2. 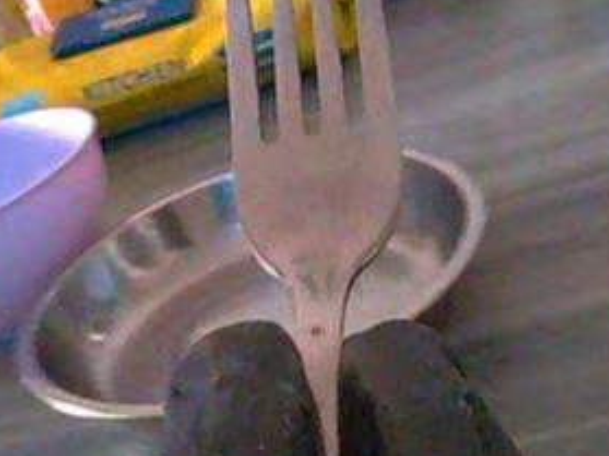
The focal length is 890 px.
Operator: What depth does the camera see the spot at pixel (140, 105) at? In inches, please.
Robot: 20.3
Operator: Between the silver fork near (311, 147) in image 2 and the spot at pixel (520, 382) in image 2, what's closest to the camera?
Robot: silver fork near (311, 147) in image 2
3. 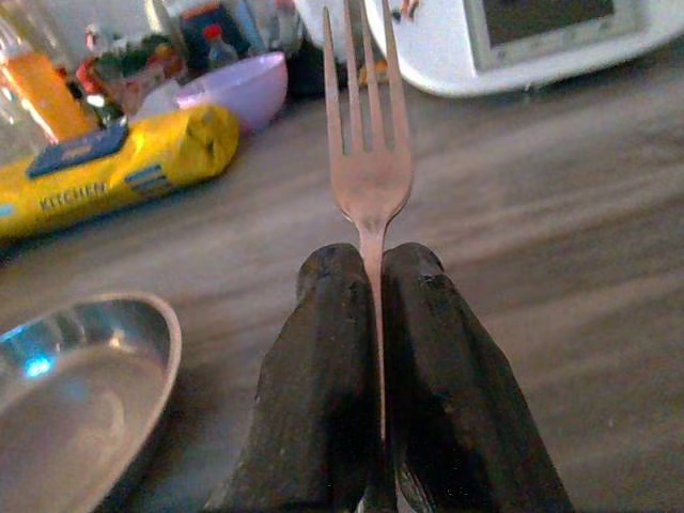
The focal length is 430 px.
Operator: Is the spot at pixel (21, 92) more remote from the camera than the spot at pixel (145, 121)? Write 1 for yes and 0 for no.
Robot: 1
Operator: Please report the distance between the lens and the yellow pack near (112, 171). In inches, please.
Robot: 14.8
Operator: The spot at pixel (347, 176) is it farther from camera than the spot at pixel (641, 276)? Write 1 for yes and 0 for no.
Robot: 0
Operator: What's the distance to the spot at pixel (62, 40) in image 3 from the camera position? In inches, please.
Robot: 25.3
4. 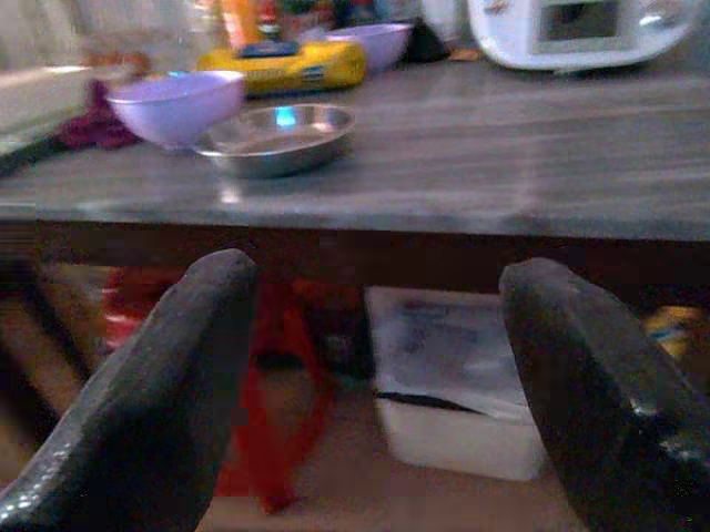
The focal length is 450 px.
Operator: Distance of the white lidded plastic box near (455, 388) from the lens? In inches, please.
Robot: 30.1
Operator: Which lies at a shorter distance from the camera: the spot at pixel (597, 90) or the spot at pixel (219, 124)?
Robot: spot at pixel (219, 124)
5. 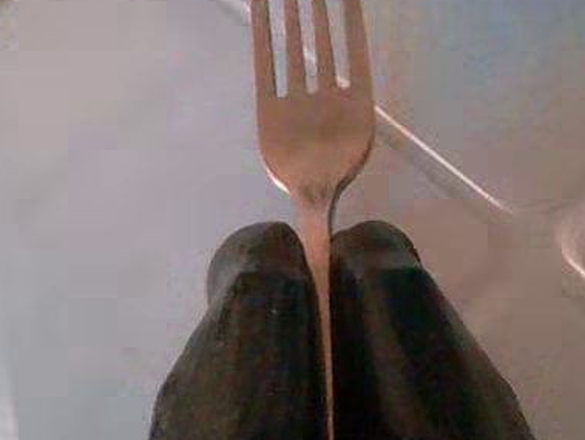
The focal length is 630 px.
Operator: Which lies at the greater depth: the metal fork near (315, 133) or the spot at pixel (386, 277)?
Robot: metal fork near (315, 133)
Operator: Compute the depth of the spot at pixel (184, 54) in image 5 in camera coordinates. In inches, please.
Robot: 7.6
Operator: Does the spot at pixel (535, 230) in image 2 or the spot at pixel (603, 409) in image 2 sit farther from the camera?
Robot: spot at pixel (535, 230) in image 2
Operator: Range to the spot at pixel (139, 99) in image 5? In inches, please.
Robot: 7.2
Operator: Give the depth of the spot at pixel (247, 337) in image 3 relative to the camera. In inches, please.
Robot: 8.5
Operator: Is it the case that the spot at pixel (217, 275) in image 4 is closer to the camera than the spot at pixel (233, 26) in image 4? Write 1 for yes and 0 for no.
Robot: 1
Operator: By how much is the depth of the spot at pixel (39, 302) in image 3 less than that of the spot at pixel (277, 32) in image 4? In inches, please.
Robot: 19.6
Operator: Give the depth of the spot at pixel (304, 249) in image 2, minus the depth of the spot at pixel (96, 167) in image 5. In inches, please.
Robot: -2.1
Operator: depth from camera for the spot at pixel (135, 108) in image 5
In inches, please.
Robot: 7.1
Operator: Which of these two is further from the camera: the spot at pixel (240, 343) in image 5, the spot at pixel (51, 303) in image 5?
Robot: spot at pixel (51, 303) in image 5
